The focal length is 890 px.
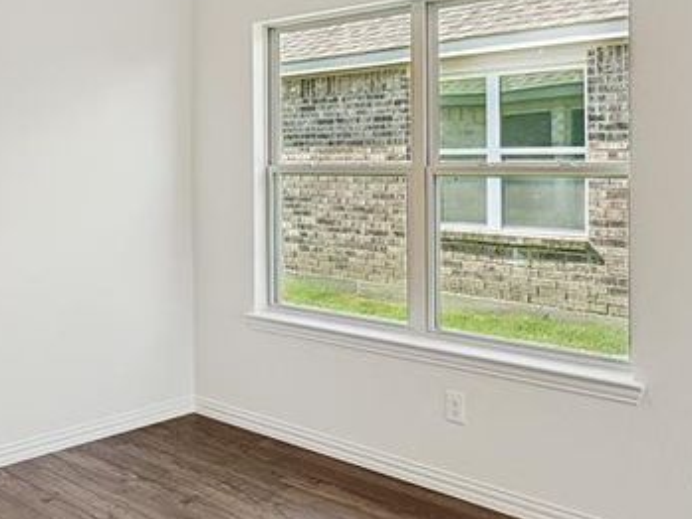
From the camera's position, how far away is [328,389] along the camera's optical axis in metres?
4.06

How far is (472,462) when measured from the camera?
361cm

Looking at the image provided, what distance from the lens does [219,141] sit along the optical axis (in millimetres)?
4416

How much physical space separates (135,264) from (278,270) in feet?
2.30

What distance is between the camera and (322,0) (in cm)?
391

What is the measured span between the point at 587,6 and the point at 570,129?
0.44 metres

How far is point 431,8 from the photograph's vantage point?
3.72 metres

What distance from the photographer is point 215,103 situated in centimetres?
441

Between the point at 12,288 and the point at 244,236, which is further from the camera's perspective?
the point at 244,236

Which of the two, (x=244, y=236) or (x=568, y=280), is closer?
(x=568, y=280)

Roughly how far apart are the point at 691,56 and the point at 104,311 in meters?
2.63

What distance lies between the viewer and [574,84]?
11.1 feet

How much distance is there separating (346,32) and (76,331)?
1842 mm

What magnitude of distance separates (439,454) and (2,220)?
2.01 meters

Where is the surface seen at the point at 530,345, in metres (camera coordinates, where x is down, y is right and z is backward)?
(0.31, 0.66, -3.58)

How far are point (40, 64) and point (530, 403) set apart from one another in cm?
240

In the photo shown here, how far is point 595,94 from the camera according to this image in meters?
3.33

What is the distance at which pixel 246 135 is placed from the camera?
4.30 m

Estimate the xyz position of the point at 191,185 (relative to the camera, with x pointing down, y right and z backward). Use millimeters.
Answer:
(-383, -802, -4532)

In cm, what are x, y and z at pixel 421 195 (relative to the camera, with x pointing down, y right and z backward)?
(-27, 29, -380)
